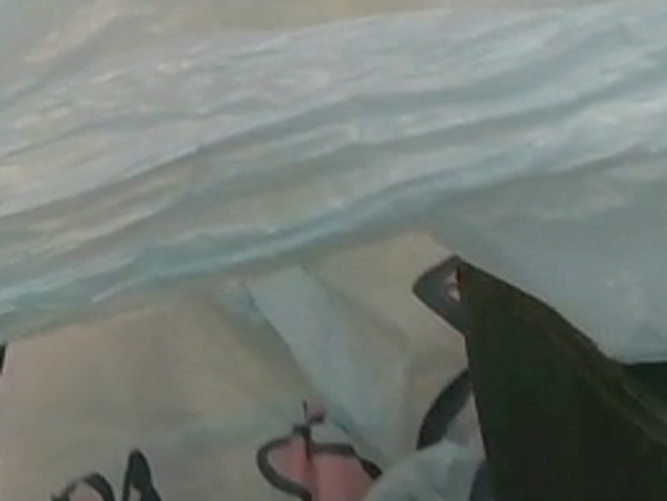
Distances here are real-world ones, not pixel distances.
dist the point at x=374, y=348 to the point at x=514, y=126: 112 millimetres
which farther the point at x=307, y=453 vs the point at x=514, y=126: the point at x=307, y=453
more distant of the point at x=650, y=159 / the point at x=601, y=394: the point at x=650, y=159
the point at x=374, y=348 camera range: 217 millimetres
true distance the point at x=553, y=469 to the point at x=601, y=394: 8 millimetres
